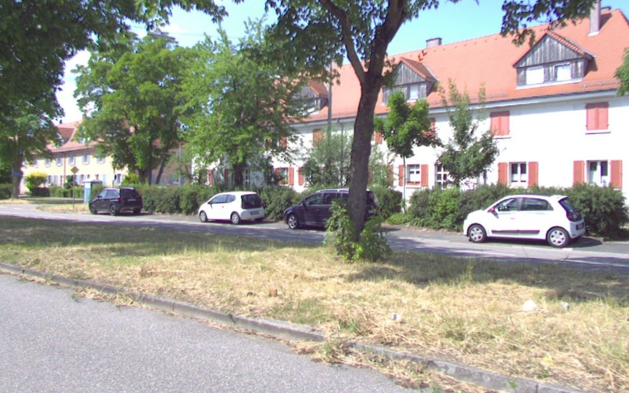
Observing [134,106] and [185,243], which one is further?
[134,106]

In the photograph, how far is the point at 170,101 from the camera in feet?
122

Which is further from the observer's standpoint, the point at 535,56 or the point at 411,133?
the point at 535,56

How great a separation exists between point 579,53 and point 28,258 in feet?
91.6

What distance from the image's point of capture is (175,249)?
1085 cm

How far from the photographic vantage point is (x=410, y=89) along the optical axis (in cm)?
3651

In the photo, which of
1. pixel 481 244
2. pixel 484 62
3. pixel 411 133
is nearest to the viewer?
pixel 481 244

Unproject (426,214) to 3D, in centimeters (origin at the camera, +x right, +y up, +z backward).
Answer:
(443, -68, -2202)

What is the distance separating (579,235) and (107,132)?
33.6 m

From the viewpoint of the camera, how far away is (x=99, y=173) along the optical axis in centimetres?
6795

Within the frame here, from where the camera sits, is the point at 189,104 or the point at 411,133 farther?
the point at 189,104

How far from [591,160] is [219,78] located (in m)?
19.1

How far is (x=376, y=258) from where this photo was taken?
9.42 metres

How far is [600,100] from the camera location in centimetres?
2733

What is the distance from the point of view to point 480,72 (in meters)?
33.9

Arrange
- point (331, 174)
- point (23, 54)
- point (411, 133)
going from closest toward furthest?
point (23, 54)
point (411, 133)
point (331, 174)

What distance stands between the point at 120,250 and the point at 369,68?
6.09m

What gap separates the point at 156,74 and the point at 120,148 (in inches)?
319

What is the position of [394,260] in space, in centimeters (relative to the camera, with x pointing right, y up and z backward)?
(136, -105, -952)

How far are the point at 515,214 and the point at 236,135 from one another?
49.3 feet

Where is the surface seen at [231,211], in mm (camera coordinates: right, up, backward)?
(-3884, -663, -25615)

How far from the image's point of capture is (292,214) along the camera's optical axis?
896 inches

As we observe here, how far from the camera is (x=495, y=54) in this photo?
112 feet
